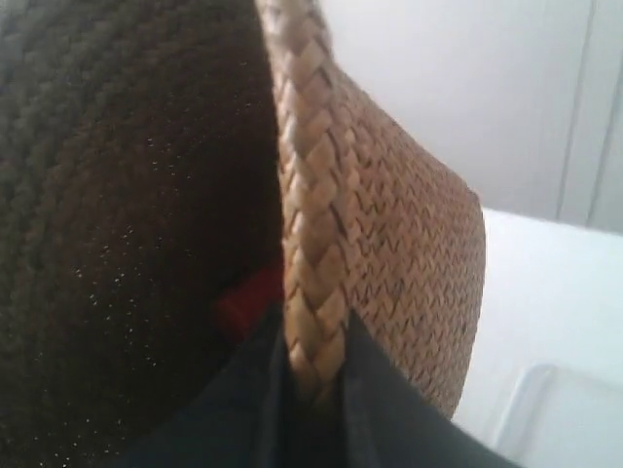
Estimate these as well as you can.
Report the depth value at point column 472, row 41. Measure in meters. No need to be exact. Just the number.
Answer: 0.76
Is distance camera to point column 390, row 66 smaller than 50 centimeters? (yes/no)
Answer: no
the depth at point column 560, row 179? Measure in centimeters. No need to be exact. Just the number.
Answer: 73
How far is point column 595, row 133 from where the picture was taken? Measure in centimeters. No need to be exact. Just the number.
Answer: 68
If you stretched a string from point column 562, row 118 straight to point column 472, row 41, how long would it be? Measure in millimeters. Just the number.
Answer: 180
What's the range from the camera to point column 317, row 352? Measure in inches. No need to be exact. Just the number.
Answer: 3
